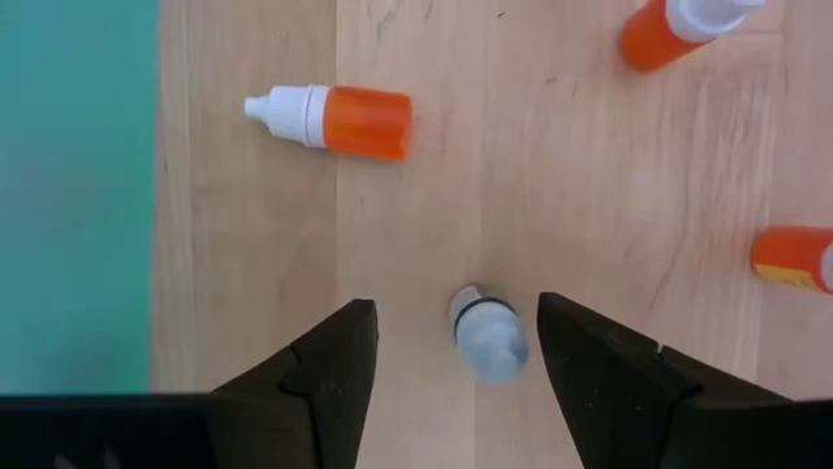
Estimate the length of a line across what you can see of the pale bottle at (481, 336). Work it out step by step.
Real size ≈ 1.7 cm
Edges: (460, 351), (517, 313)
Size in pixels = √((517 - 460)² + (351 - 313)²) = 69 px
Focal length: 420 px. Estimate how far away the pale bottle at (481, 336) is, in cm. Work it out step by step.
Depth = focal length · real size / size in pixels = 420 · 1.7 / 69 = 10.3 cm
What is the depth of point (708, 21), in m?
0.100
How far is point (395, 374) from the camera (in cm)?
13.8
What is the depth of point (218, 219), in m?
0.135
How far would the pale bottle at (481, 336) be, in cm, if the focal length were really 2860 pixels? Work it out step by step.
Depth = focal length · real size / size in pixels = 2860 · 1.7 / 69 = 70.5 cm
